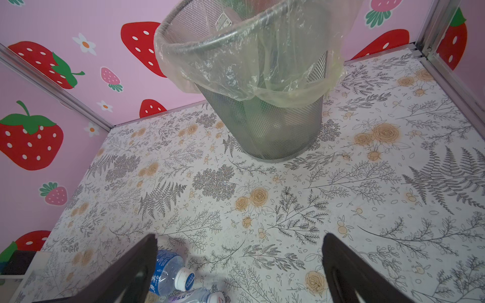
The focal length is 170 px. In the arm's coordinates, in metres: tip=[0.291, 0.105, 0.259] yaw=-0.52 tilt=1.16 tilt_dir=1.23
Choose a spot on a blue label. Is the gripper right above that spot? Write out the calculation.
Blue label: at (164, 257)
Spot straight below the gripper: (294, 275)
Error right in the picture: about -0.229 m
Error up in the picture: about 0.026 m
Picture right, in the arm's axes = (cos(yaw), sin(yaw)) = (cos(-0.52), sin(-0.52)) = (0.868, -0.497)
Picture up, in the arm's axes = (-sin(yaw), cos(yaw)) = (0.497, 0.868)
Move = error right * picture right + error up * picture up = -0.229 * (0.868, -0.497) + 0.026 * (0.497, 0.868) = (-0.186, 0.136) m
Goal = tip + move = (0.291, 0.105) + (-0.186, 0.136) = (0.105, 0.241) m
Length of the move = sqrt((-0.186)^2 + 0.136^2) = 0.230 m
Lined up (within 0.02 m)? 0.230 >= 0.02, so no
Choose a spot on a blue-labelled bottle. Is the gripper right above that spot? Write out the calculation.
Blue-labelled bottle: at (172, 277)
Spot straight below the gripper: (294, 275)
Error right in the picture: about -0.209 m
Error up in the picture: about -0.002 m
Picture right, in the arm's axes = (cos(yaw), sin(yaw)) = (cos(-0.52), sin(-0.52)) = (0.868, -0.497)
Picture up, in the arm's axes = (-sin(yaw), cos(yaw)) = (0.497, 0.868)
Move = error right * picture right + error up * picture up = -0.209 * (0.868, -0.497) + (-0.002) * (0.497, 0.868) = (-0.182, 0.102) m
Goal = tip + move = (0.291, 0.105) + (-0.182, 0.102) = (0.109, 0.207) m
Length of the move = sqrt((-0.182)^2 + 0.102^2) = 0.209 m
Lined up (within 0.02 m)? 0.209 >= 0.02, so no
